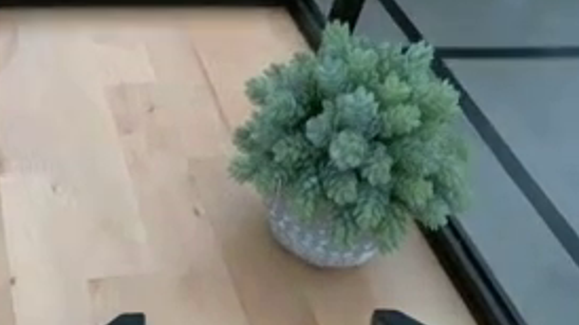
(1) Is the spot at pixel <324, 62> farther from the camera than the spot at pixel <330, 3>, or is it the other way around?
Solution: The spot at pixel <330, 3>
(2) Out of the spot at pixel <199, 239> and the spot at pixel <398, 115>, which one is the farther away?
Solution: The spot at pixel <199, 239>
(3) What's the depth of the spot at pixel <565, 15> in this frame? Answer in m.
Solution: About 2.833 meters
